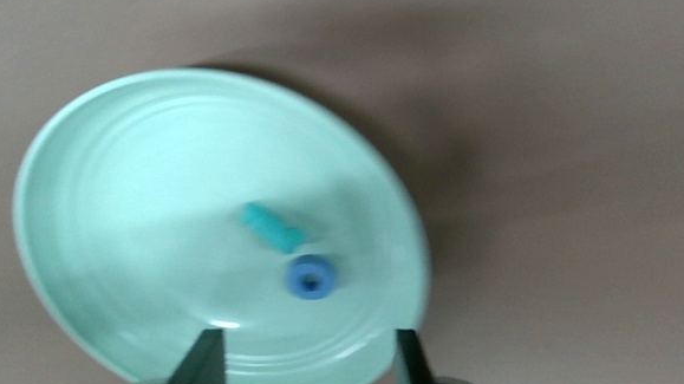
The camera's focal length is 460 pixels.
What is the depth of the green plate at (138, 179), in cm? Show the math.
Physical span ≈ 19.4 cm
Edge pixels: (21, 170), (424, 306)
Apparent span = sqrt((424 - 21)^2 + (306 - 170)^2) = 425 px
Depth = focal length * physical span / apparent span = 460 * 19.4 / 425 = 21.0 cm
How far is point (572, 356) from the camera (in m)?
0.257
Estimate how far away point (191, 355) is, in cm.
13.7
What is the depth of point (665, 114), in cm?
19.8
